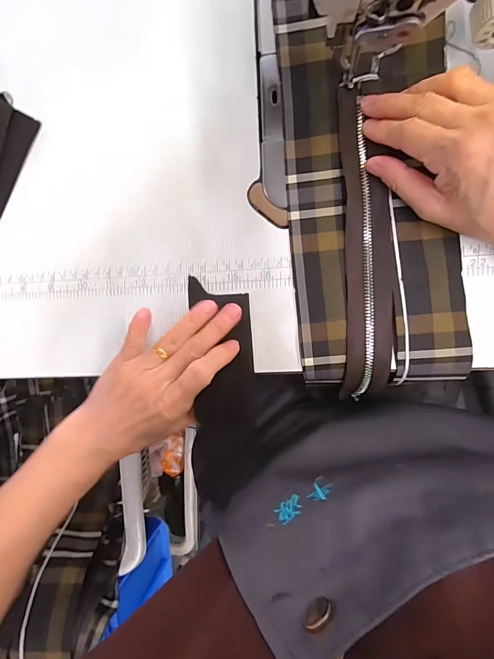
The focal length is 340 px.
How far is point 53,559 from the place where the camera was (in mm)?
369

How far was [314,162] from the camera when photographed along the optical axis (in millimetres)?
255

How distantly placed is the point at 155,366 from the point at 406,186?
21.6 centimetres

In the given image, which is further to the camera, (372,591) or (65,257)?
(65,257)

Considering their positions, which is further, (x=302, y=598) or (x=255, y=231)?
(x=255, y=231)

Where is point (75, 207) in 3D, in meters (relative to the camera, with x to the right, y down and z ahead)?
(-0.142, -0.101, 0.283)

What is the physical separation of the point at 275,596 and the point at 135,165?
30.0cm

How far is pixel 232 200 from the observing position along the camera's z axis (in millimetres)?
267

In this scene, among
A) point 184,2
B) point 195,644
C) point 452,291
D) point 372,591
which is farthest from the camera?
point 184,2

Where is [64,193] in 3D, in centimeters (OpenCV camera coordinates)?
(-15.1, -11.2, 28.3)

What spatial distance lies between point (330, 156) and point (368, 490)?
228mm

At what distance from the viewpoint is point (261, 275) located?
0.265 metres

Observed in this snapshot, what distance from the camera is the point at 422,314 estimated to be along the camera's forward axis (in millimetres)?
243

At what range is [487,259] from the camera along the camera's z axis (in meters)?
0.242

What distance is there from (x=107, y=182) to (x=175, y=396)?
0.597 feet

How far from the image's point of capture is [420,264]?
243 mm

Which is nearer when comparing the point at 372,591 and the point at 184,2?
the point at 372,591

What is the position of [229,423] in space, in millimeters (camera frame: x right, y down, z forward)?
(-20, 109, 400)

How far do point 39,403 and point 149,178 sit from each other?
393mm

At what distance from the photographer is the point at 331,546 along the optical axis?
174mm

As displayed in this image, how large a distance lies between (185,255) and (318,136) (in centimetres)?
13.4

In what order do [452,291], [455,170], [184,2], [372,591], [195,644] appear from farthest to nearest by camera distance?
[184,2], [452,291], [455,170], [195,644], [372,591]

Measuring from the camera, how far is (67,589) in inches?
13.50
